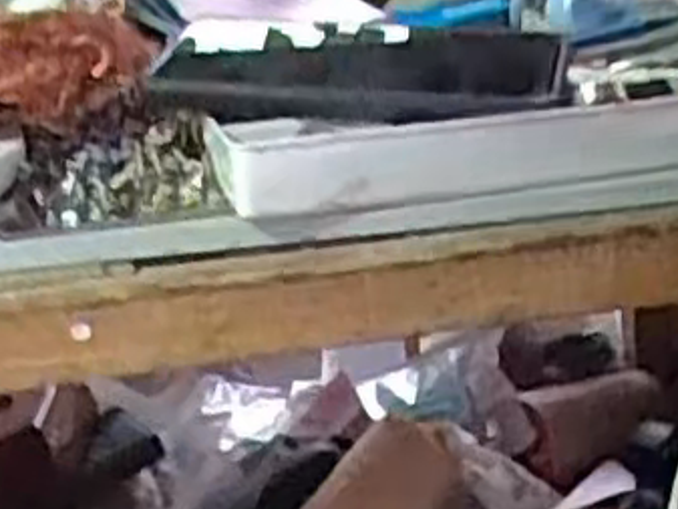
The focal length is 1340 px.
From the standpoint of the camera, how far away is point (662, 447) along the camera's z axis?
2.793 ft

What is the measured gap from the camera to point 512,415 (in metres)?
0.845

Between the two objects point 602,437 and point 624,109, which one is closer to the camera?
point 624,109

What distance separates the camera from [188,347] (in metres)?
0.462

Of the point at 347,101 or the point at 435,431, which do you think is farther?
the point at 435,431

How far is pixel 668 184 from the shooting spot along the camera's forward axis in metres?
0.483

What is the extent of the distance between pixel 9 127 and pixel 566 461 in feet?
1.510

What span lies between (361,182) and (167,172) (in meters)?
0.086

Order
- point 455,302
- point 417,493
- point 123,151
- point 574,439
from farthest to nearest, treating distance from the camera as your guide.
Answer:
point 574,439 → point 417,493 → point 123,151 → point 455,302

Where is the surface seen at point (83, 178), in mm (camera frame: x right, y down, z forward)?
(-95, -29, 509)

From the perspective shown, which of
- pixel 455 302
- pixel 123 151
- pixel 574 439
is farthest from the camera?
pixel 574 439

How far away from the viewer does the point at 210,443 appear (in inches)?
33.30

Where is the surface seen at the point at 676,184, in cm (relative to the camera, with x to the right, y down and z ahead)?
(12.4, -2.6, 48.3)

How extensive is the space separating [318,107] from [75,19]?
0.097 meters

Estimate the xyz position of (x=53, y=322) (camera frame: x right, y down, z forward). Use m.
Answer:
(-0.095, 0.023, 0.457)

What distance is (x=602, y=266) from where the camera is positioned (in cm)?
46.7

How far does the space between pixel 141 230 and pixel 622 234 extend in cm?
17.0

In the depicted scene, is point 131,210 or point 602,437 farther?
point 602,437

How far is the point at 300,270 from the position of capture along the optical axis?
1.519 ft

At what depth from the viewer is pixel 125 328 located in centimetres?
45.6

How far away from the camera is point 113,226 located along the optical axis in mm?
484

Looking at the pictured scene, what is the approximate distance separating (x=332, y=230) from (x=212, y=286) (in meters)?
0.047

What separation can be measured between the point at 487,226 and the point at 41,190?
0.166 m
